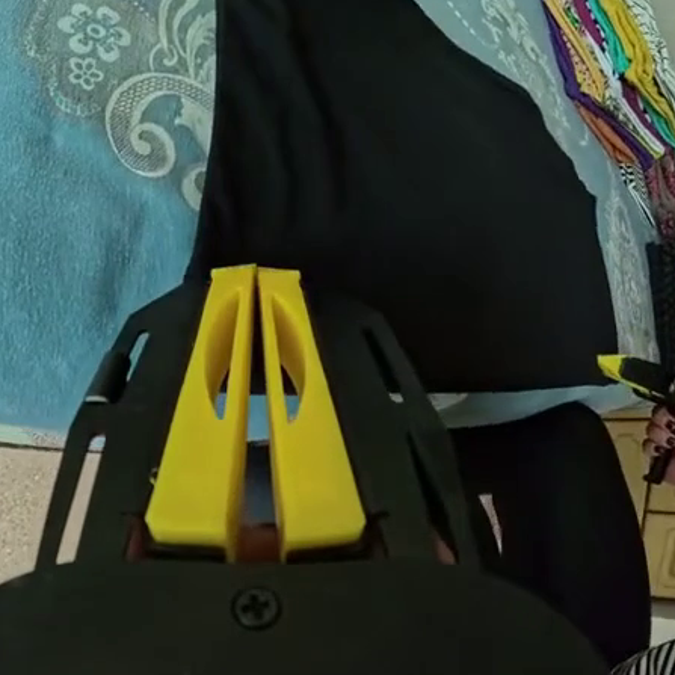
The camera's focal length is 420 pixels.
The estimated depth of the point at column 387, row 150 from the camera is thirty-four centimetres.
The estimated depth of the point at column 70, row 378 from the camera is nineteen centimetres.
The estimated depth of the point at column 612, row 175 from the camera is ninety-nine centimetres.
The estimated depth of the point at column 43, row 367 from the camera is eighteen centimetres.
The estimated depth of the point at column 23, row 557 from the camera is sixty-four centimetres.
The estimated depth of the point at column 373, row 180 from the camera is thirty-two centimetres.
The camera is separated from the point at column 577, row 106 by eighty-six centimetres.
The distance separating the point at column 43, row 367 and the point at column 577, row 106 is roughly one hundred sixteen centimetres.
